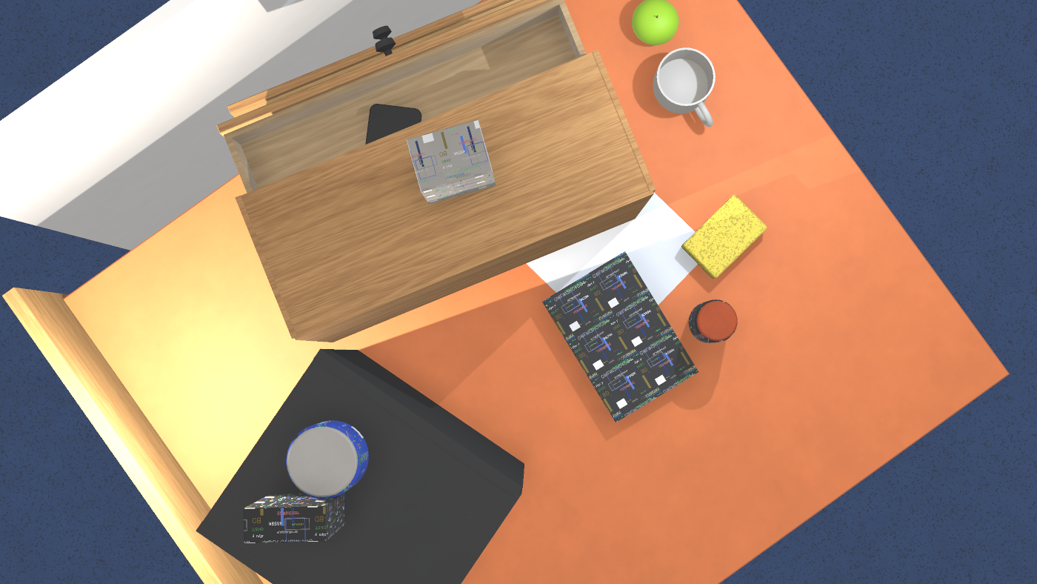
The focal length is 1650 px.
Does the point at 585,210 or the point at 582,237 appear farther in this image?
the point at 582,237

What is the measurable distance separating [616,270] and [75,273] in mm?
1459

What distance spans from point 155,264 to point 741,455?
933 millimetres

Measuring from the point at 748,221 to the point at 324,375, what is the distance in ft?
2.440

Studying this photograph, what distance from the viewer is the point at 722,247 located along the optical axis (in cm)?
246.4

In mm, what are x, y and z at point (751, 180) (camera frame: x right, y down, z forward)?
(353, -169, 2507)

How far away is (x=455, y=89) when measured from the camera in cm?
221.3

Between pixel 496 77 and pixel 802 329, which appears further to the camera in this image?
pixel 802 329

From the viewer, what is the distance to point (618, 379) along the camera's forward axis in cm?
246.7

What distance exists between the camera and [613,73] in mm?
2515

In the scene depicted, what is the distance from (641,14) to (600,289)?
41.3cm

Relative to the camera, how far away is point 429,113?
221.2cm

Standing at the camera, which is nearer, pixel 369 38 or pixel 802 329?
pixel 802 329

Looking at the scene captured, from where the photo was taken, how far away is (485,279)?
97.52 inches

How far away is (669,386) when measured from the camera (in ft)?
8.090

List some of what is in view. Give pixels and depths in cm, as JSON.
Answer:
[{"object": "jar", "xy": [327, 459], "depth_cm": 193.7}]

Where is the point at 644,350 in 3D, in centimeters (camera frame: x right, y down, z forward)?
(18.7, 8.7, 246.8)

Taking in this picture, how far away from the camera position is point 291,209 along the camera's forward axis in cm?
211.4
